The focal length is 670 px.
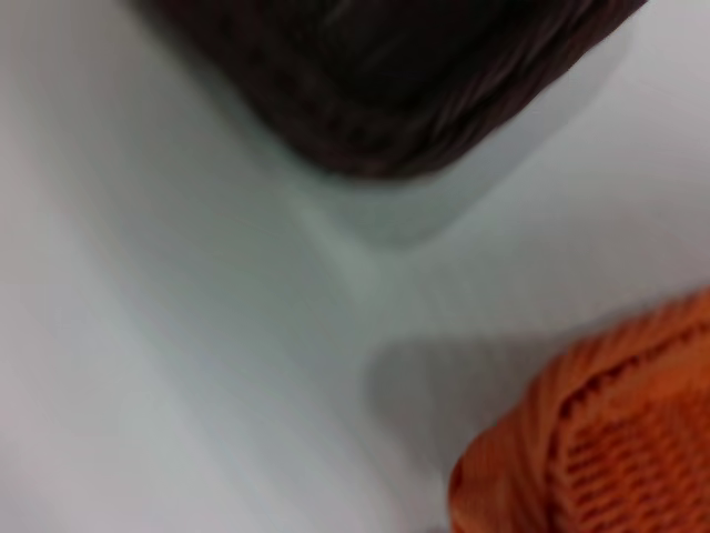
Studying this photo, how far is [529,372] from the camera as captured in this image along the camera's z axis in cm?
28.4

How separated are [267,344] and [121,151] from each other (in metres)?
0.09

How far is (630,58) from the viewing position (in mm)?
341

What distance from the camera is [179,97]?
27.3 centimetres

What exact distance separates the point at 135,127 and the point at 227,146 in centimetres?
3.6

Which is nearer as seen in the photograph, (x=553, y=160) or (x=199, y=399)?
(x=199, y=399)

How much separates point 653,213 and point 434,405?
0.15 metres

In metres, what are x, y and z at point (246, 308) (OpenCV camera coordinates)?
(-0.045, 0.015, 0.259)

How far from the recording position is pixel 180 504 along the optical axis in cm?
23.4

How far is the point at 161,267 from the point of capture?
0.833 feet

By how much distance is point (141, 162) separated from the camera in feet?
0.86

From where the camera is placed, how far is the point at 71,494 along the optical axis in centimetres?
22.6

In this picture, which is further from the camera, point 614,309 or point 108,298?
point 614,309

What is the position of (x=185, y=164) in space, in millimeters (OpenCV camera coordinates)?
(-70, -41, 267)

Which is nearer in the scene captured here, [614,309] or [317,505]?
[317,505]

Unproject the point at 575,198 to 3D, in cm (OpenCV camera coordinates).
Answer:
(9.9, -3.2, 31.3)

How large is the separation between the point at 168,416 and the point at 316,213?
9.8 cm

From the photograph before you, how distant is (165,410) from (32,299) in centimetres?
6.1

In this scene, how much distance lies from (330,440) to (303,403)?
17mm

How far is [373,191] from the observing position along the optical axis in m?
0.29

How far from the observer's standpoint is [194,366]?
24.8 cm
